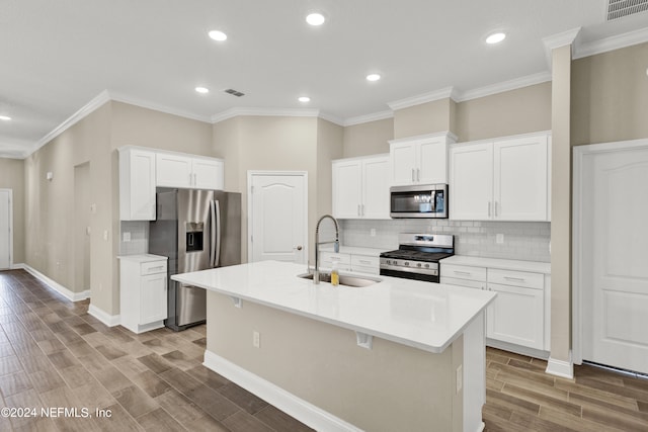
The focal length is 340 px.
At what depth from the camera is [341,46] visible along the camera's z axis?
310 cm

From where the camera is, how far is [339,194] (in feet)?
17.1

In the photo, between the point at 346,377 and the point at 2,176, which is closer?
the point at 346,377

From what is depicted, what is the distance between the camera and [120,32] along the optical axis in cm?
284

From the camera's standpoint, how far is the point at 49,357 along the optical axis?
3.34m

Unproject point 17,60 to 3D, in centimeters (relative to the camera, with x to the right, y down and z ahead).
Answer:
(-300, -153, 330)

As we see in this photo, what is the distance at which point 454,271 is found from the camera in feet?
12.2

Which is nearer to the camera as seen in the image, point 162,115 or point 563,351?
point 563,351

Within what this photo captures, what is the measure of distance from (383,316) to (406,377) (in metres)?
0.41

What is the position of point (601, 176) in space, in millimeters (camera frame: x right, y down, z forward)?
(2520, -358, 3053)

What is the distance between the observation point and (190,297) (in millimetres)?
4188

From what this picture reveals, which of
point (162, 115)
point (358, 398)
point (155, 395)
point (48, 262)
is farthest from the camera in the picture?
point (48, 262)

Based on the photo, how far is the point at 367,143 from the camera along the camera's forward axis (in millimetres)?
5316

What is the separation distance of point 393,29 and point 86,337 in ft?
15.0

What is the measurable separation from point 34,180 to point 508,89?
9.26 metres

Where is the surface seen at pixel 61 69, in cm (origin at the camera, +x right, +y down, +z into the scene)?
(-275, -154, 352)

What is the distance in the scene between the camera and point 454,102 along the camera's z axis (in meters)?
4.20

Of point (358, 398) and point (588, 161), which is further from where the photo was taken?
point (588, 161)

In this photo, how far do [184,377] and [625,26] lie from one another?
4.74 metres

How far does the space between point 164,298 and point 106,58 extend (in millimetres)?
2751

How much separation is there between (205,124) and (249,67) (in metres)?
2.06

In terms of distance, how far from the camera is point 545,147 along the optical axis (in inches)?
132

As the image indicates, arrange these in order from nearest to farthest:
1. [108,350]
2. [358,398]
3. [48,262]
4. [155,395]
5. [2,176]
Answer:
1. [358,398]
2. [155,395]
3. [108,350]
4. [48,262]
5. [2,176]
